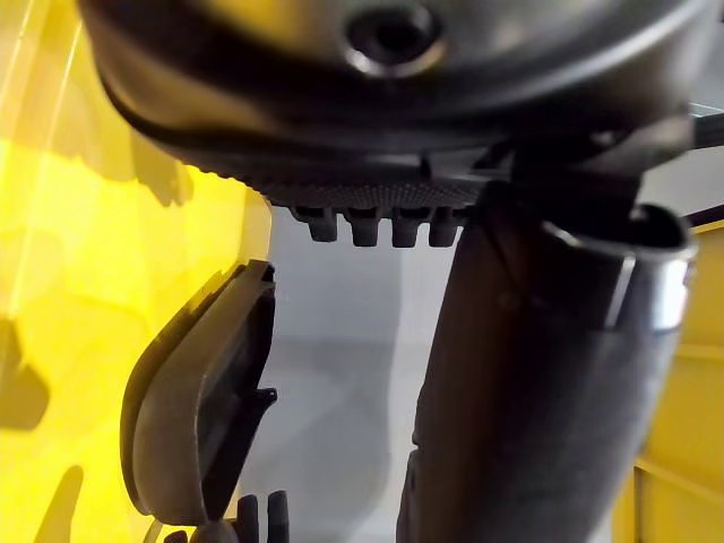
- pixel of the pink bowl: No pink bowl in this image.
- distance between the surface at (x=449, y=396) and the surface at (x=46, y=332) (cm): 16
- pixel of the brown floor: Not in the image.
